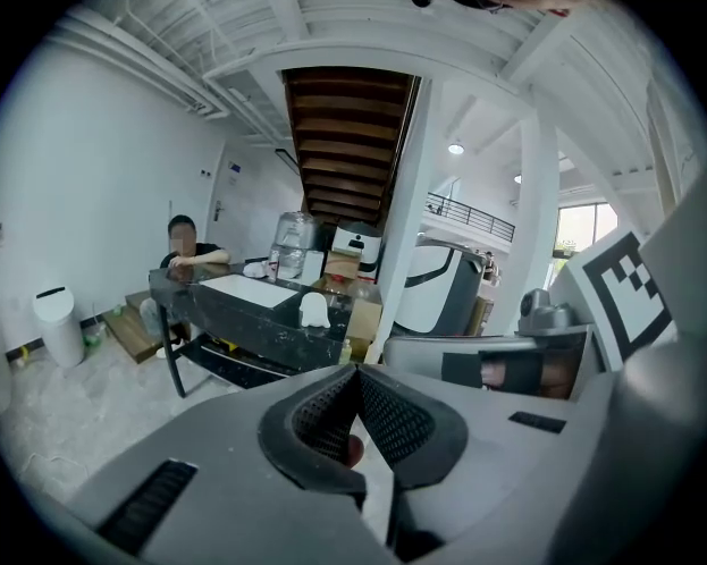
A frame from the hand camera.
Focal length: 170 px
Q: Find the distance between the spot at pixel 327,327 and the camera. Report lengths in m. Round it.
A: 0.6 metres.
Q: Does the spot at pixel 220,148 appear closer to the camera than the table at 236,315 in this picture? Don't guess: give 'not visible' if it isn't shown.
A: No.
